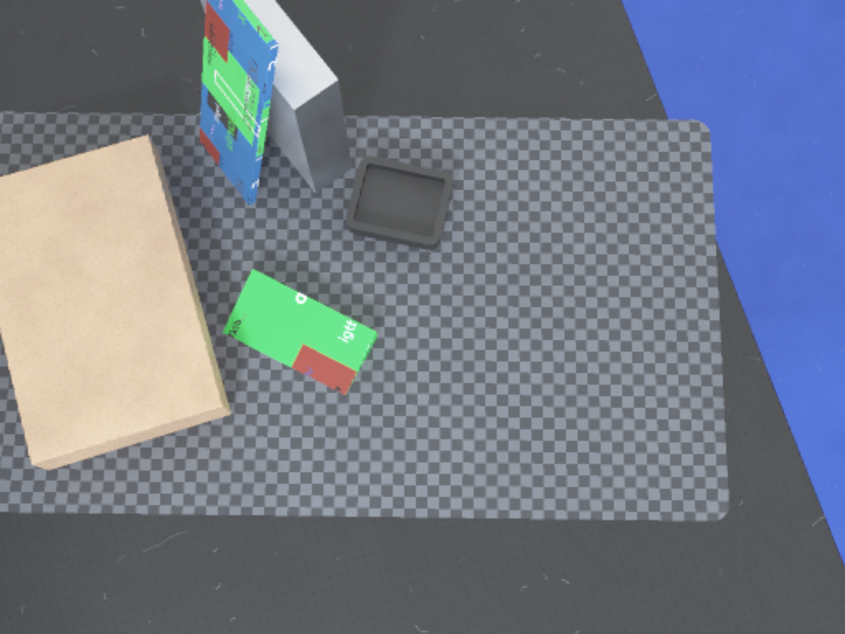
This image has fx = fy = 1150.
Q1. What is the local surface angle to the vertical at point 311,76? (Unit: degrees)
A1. 90°

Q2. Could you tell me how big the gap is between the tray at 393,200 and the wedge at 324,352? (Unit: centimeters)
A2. 7.2 centimetres

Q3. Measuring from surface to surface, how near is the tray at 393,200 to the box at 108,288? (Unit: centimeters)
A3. 14.1 centimetres

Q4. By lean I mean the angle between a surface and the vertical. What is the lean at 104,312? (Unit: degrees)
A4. 90°

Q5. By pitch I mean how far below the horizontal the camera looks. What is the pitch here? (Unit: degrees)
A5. 76°

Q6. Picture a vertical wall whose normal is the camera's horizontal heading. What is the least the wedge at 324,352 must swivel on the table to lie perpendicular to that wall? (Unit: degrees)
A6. 63°

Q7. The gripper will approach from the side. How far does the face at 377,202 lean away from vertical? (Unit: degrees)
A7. 90°

